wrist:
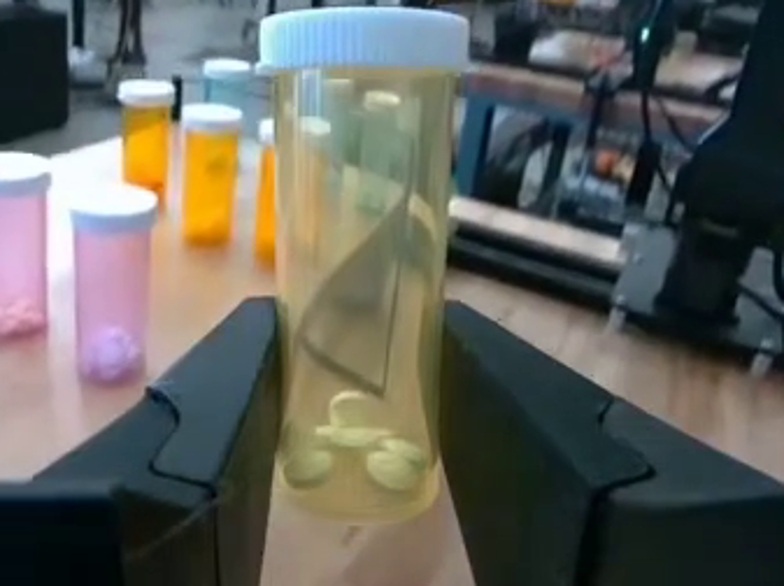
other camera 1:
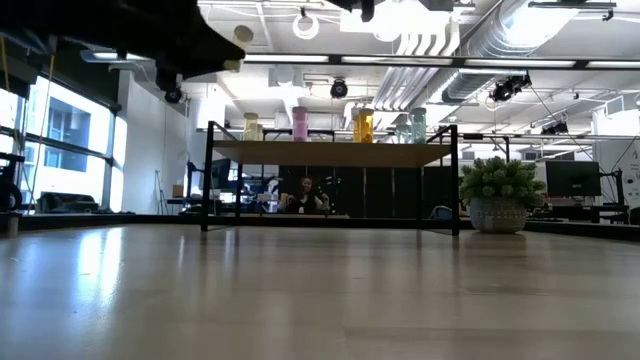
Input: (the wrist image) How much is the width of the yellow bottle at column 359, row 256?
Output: The yellow bottle at column 359, row 256: about 2.2 cm.
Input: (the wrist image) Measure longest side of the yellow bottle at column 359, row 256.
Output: Roughly 6.4 cm at its longest.
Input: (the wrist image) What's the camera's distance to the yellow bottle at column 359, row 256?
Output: Somewhere near 9.4 cm.
